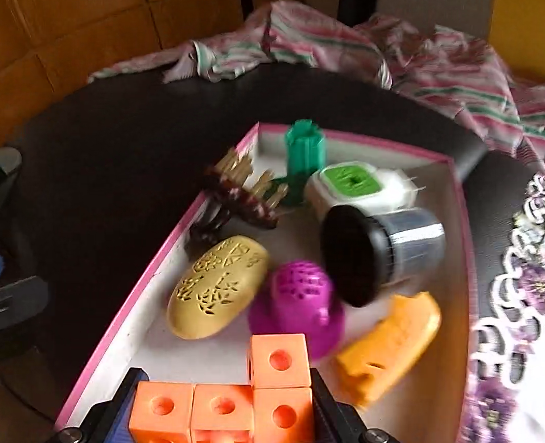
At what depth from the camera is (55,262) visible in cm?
23.9

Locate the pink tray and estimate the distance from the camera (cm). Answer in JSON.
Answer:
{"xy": [146, 284], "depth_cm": 17.8}

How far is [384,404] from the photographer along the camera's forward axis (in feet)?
0.467

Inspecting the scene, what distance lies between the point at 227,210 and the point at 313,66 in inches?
18.08

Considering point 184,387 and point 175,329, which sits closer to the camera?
point 184,387

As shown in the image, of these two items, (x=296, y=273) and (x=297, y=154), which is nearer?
(x=296, y=273)

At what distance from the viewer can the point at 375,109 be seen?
1.344 ft

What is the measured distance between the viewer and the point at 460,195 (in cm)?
21.9

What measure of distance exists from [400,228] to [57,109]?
0.761m

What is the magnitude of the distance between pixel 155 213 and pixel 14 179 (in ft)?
1.076

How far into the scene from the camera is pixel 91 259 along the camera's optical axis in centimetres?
23.8

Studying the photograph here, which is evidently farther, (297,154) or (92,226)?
(92,226)

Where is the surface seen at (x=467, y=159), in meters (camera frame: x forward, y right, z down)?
(0.326, 0.234, -0.085)

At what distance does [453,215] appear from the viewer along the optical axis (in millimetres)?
219

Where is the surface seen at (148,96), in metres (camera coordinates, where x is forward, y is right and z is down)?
(0.514, -0.209, -0.236)

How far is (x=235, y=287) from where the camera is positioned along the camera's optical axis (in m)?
0.173

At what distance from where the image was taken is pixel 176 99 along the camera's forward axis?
1.565 feet

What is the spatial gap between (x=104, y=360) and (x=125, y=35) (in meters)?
1.021
